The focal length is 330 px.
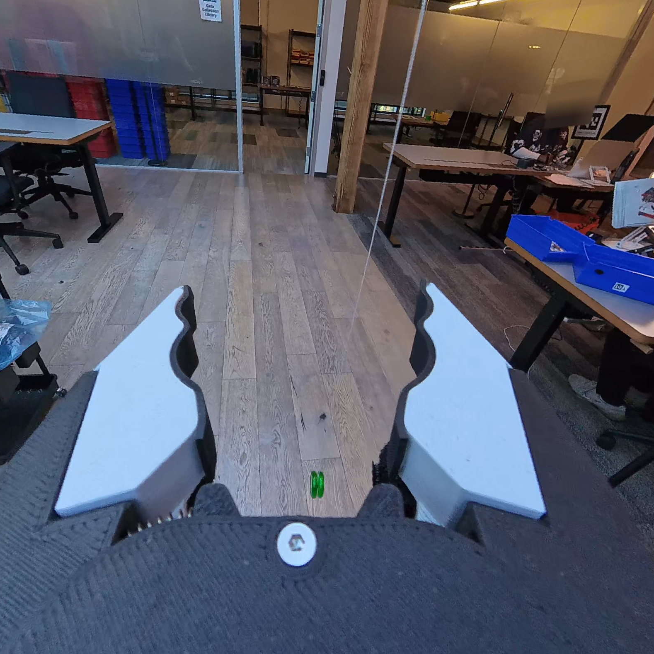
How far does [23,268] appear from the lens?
2.009 metres

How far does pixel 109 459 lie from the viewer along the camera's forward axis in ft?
0.214

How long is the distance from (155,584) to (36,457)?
0.040 meters

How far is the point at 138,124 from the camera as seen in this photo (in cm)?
409.3

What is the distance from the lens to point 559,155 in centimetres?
334.3

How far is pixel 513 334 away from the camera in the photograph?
2245mm

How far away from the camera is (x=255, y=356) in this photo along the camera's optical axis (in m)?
1.764

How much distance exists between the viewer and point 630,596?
5.3 cm

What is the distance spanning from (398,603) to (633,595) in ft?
0.115

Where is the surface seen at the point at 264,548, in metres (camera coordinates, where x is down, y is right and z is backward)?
(0.033, -0.010, -0.051)

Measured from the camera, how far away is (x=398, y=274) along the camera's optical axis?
2660mm

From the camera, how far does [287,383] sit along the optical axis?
165.4 centimetres

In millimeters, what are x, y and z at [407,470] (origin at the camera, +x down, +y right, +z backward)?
(30, 17, -74)

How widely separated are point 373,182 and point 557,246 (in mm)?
3450

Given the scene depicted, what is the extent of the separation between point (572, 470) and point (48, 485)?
0.099 metres

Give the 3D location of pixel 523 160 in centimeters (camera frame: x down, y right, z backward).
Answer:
(-138.4, 159.8, -278.9)

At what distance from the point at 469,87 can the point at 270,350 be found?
4.510 m

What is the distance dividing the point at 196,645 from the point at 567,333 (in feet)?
9.097
